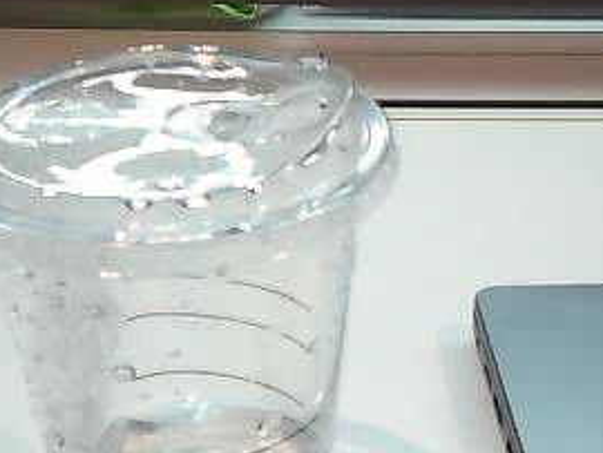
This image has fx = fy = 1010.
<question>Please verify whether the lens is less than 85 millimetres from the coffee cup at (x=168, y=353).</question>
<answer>No.</answer>
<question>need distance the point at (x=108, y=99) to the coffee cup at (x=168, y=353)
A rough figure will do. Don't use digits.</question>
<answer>Fifty-four millimetres.</answer>
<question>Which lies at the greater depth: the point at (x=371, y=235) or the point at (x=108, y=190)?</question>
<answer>The point at (x=371, y=235).</answer>
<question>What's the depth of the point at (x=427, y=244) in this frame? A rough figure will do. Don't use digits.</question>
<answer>Four hundred fifty-four millimetres.</answer>
